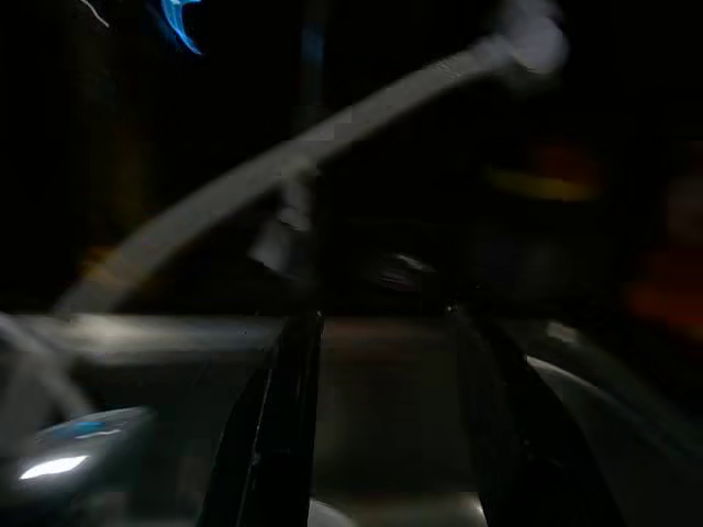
The camera sees the spot at 311,363 at a depth of 84 millimetres.
The camera is separated from the spot at 508,400 by 74 millimetres.
From the camera's viewpoint, the closer of the spot at 499,438 and the spot at 479,77 is the spot at 499,438.
The spot at 35,356 is at a depth of 333 millimetres.
In this image, the depth of the spot at 404,92 is roughly 285 millimetres.
The z-distance from the camera to the spot at 47,390 is 327 millimetres.
Taking depth into account, the spot at 35,356 and the spot at 47,390 are 28 millimetres apart.
